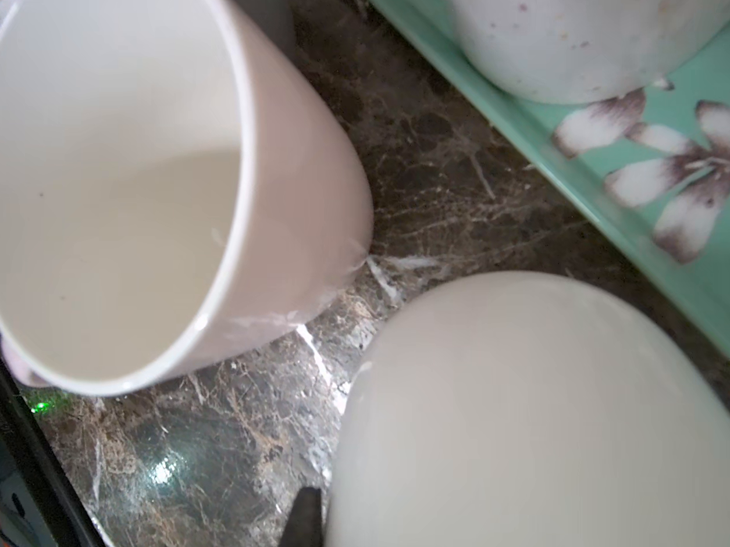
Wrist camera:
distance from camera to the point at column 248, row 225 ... 6 cm
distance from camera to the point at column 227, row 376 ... 18 cm
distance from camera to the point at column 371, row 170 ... 16 cm
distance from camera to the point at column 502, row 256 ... 14 cm
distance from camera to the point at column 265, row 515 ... 18 cm
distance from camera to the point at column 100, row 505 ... 21 cm
